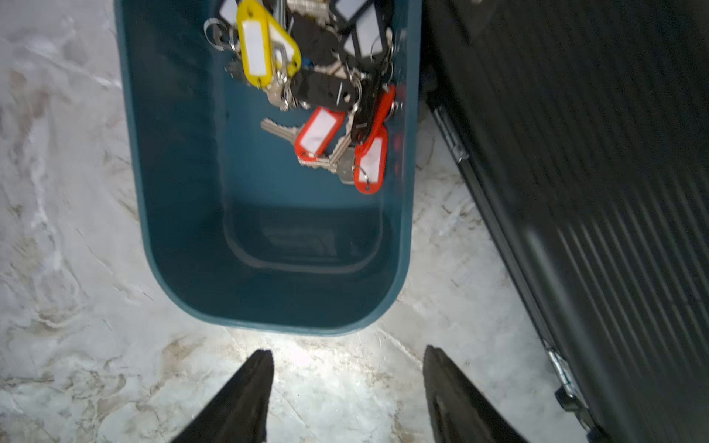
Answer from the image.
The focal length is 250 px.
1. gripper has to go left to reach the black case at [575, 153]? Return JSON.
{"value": false}
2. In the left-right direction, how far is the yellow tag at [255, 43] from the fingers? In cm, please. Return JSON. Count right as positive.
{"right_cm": -7}
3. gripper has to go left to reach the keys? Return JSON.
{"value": true}
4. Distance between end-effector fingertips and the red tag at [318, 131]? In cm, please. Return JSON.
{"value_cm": 15}
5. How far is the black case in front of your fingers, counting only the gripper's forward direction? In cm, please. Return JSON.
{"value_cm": 5}
